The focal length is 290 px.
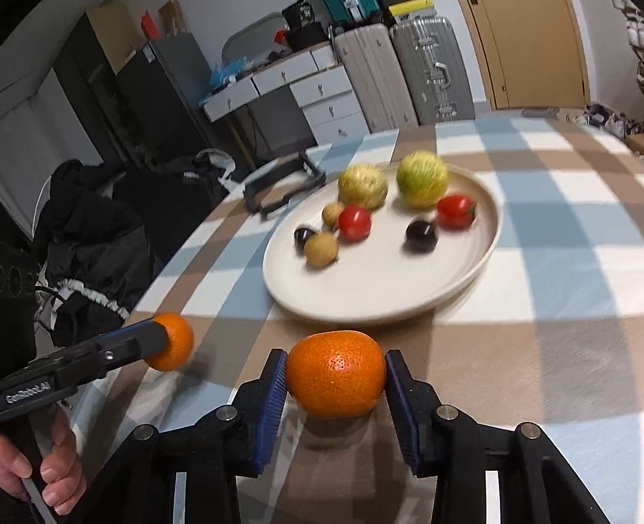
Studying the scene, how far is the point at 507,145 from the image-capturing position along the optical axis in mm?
308

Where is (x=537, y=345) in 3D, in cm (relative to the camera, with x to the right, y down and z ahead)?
(12.7, 4.6, 12.9)

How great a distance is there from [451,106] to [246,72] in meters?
1.514

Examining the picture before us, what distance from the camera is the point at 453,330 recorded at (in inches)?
6.43

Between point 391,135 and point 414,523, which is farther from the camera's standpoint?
point 391,135

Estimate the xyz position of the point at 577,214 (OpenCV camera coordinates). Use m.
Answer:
(0.229, -0.050, 0.181)

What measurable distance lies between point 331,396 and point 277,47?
2497 mm

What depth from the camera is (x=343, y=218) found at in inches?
10.08

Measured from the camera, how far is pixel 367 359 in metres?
0.105

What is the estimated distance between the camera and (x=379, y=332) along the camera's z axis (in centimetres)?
18.6

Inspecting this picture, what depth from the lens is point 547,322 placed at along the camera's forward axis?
13.5 cm

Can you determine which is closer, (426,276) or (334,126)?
(426,276)

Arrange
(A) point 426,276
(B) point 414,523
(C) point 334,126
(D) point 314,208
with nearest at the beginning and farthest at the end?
1. (B) point 414,523
2. (A) point 426,276
3. (D) point 314,208
4. (C) point 334,126

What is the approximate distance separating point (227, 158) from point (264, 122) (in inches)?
59.84

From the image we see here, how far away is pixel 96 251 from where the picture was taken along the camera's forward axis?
0.569 metres

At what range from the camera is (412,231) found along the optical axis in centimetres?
21.9

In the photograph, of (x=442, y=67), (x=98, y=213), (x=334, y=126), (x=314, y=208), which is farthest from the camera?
(x=334, y=126)

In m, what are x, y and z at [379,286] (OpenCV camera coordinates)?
(0.044, 0.019, 0.214)

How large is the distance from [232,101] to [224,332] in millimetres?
2080

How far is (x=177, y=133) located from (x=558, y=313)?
8.200ft

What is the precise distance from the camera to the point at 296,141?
2.427 metres

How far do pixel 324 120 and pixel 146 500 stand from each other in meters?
2.248

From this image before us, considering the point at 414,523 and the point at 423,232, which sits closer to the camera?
the point at 414,523
